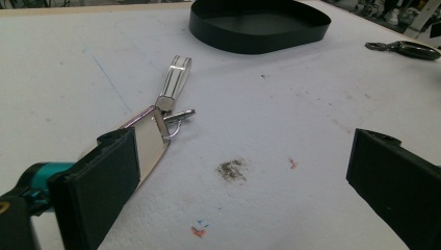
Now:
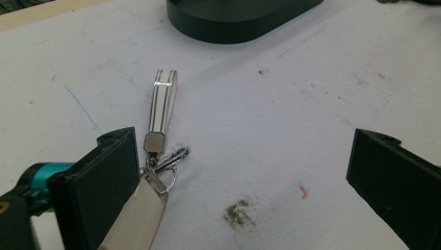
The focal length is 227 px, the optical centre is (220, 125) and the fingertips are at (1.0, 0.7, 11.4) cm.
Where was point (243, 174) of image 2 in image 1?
[239, 142]
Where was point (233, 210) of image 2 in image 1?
[227, 166]
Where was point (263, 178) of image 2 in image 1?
[257, 148]
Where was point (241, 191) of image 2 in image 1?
[236, 153]
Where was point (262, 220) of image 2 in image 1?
[253, 178]
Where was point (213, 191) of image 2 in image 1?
[211, 149]
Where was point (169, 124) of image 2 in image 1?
[179, 95]
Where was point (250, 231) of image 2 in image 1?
[240, 184]
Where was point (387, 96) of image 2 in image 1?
[372, 110]
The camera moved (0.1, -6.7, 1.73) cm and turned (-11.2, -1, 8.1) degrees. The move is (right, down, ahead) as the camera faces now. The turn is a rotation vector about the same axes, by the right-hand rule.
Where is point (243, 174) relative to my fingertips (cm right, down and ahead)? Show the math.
Same point in image 1: (239, 142)
Lens distortion: small
Without the rotation = (239, 142) rotated by (11.2, 1, -8.1) degrees = (242, 94)
Shift in y = 94 − 174 = -80 px
Pixels from centre = 94 − 125 = -31 px
Depth = (focal length × move down − pixels from centre × move ahead) ÷ shift = (227 × (-6.7) − (-31) × 1.73) ÷ (-80) = (-1520.9 − (-53.63)) ÷ (-80) = -1467.27 ÷ (-80) = 18.3 cm
Right of the camera = (x − centre x) × depth ÷ focal length = (243 − 220) × 18.3 ÷ 227 = 1.9 cm
Down from the camera = (y − centre y) × depth ÷ focal length = (174 − 125) × 18.3 ÷ 227 = 4.0 cm
Offset = (right, down, depth) − fingertips = (1.9, 4.0, 18.3) − (1.0, 0.7, 11.4) = (0.9, 3.3, 6.9) cm
Between the fingers? no
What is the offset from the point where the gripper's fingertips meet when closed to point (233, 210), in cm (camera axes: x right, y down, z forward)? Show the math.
Same point in image 1: (227, 166)
Lens distortion: small
Without the rotation = (227, 166) rotated by (11.2, 1, -8.1) degrees = (233, 120)
Shift in y = 120 − 210 = -90 px
Pixels from centre = 120 − 125 = -5 px
Depth = (focal length × move down − pixels from centre × move ahead) ÷ shift = (227 × (-6.7) − (-5) × 1.73) ÷ (-90) = (-1520.9 − (-8.65)) ÷ (-90) = -1512.25 ÷ (-90) = 16.8 cm
Right of the camera = (x − centre x) × depth ÷ focal length = (233 − 220) × 16.8 ÷ 227 = 1.0 cm
Down from the camera = (y − centre y) × depth ÷ focal length = (210 − 125) × 16.8 ÷ 227 = 6.3 cm
Offset = (right, down, depth) − fingertips = (1.0, 6.3, 16.8) − (1.0, 0.7, 11.4) = (0.0, 5.6, 5.4) cm
Between the fingers? no
